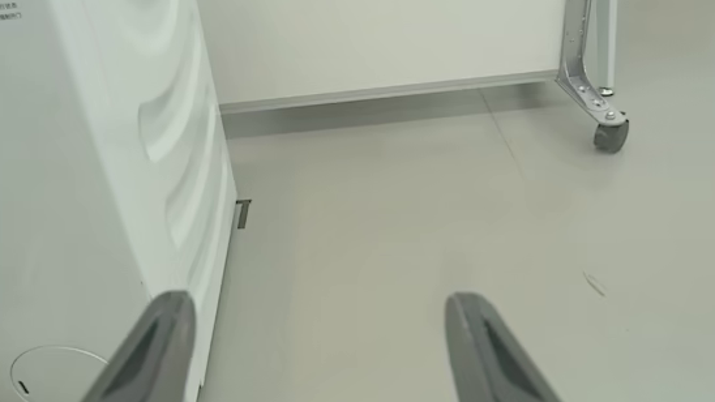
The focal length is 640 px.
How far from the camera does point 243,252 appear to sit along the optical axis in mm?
901

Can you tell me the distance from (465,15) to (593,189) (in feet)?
1.16

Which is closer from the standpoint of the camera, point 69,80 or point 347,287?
point 69,80

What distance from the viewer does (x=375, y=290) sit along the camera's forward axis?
0.81 meters

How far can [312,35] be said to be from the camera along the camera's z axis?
1.10 metres

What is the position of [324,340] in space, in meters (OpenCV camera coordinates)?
(-0.041, 0.161, 0.735)

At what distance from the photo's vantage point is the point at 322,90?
3.758ft

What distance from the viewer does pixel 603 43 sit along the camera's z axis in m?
1.16

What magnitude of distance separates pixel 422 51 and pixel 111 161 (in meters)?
0.75

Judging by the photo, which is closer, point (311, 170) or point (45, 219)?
point (45, 219)

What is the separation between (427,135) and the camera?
118.2 centimetres

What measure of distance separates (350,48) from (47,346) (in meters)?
0.74

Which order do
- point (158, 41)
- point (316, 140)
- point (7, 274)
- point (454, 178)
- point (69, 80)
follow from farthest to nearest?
1. point (316, 140)
2. point (454, 178)
3. point (158, 41)
4. point (7, 274)
5. point (69, 80)

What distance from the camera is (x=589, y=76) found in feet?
3.86

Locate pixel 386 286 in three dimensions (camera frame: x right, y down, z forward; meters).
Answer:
(0.035, 0.108, 0.817)

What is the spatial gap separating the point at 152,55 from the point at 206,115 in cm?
23.2

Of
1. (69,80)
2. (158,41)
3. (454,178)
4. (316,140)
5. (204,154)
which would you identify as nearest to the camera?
(69,80)

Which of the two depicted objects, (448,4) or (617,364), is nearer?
(617,364)

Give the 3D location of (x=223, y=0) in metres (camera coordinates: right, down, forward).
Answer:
(-0.217, -0.316, 1.053)

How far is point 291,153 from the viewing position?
45.67 inches

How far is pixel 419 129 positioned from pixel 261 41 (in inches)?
12.52

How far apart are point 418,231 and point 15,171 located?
0.58 m

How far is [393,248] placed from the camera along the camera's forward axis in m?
0.89
